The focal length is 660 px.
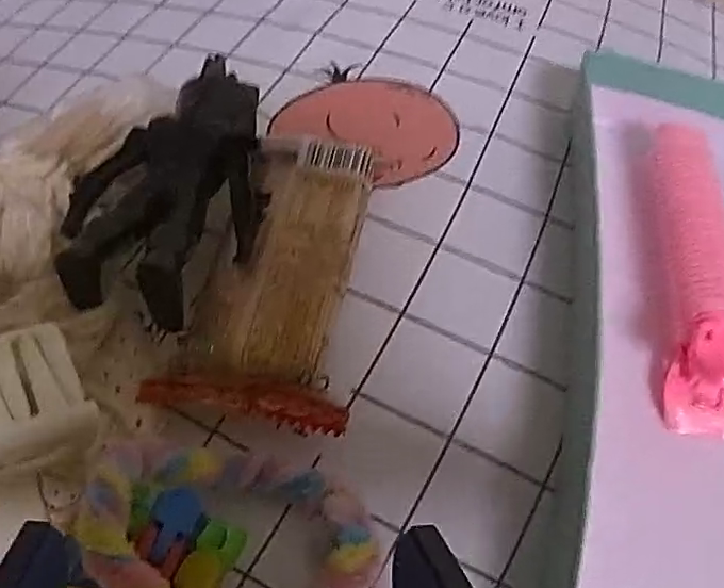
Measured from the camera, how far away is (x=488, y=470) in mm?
171

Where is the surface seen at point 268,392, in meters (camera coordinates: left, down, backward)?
(0.024, 0.025, -0.166)

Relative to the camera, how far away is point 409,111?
24.8 centimetres

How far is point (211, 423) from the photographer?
177 mm

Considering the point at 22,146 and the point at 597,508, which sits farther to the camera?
the point at 22,146

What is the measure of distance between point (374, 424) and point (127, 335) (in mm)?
72

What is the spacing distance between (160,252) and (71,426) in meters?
0.050

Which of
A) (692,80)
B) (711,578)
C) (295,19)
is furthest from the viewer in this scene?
(295,19)

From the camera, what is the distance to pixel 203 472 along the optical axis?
0.159 meters

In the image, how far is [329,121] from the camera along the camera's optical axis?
0.804 feet

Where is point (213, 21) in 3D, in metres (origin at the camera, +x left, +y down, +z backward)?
(0.065, -0.130, -0.287)

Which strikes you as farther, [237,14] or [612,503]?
[237,14]

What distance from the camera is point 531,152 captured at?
237mm

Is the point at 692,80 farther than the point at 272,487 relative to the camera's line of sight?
Yes

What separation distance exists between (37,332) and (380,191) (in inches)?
5.00

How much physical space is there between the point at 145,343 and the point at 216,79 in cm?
9.2

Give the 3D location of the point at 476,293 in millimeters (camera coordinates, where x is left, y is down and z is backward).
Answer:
(-36, -1, -203)

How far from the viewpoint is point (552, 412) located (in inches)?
7.12

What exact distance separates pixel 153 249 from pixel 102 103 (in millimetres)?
85

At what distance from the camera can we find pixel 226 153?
188 millimetres

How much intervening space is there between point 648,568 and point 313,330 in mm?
112

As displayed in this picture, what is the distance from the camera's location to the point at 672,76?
224 mm

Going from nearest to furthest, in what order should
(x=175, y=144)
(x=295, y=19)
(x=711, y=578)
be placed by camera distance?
1. (x=711, y=578)
2. (x=175, y=144)
3. (x=295, y=19)
